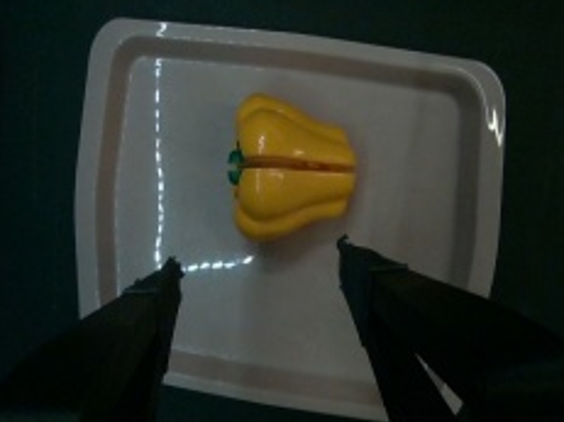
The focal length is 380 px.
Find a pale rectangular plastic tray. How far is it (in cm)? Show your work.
Position in the image: (272, 323)
Edges: (78, 194), (494, 246)
Apparent span = sqrt((494 - 78)^2 + (246 - 194)^2) = 419 px
True span: about 22.3 cm
Distance from the camera = focal length * true span / apparent span = 380 * 22.3 / 419 = 20.2 cm
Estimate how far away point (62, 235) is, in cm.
22.3
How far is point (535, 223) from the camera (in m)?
0.20
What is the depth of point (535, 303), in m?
0.21
